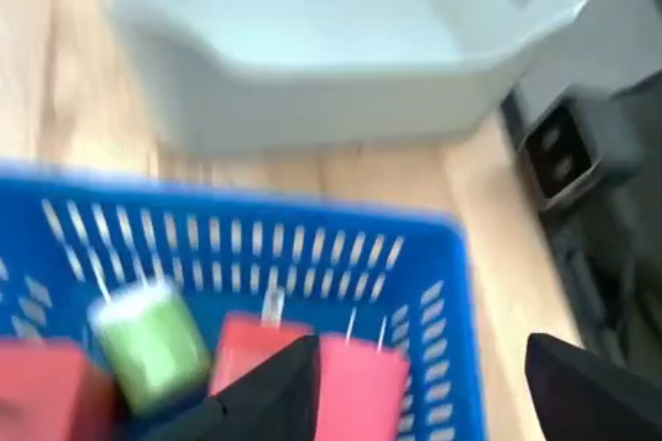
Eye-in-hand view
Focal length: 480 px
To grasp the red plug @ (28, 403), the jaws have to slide left.
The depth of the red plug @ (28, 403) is eleven centimetres.
